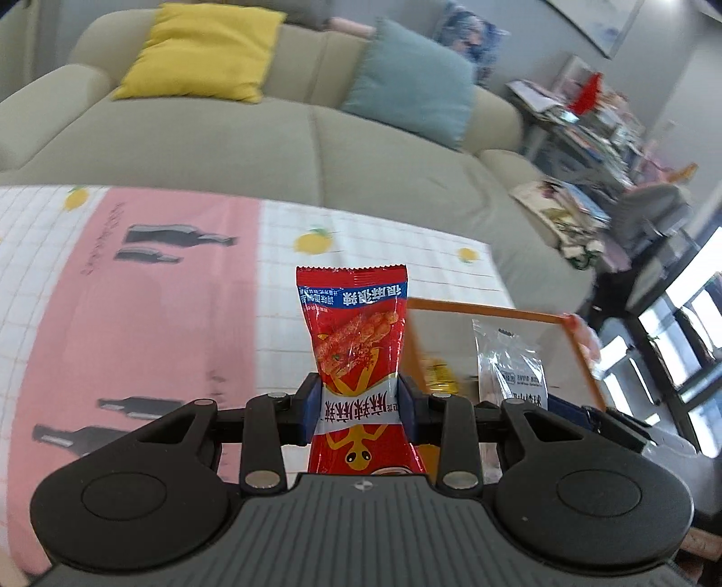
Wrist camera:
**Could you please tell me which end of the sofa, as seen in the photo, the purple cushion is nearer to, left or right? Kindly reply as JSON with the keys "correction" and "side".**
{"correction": "There is no purple cushion near either end of the sofa; the cushion towards the left is yellow.", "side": null}

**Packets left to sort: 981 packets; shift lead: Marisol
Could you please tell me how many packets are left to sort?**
981 packets

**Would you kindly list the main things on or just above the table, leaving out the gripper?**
Red packet, open box, clear packet, patterned tablecloth

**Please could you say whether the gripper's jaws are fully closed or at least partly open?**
Partly open

**Depth difference? the spot at pixel (x=541, y=101) vs. the spicy snack packet near (x=357, y=357). I need it in millimeters.**
~1023 millimeters

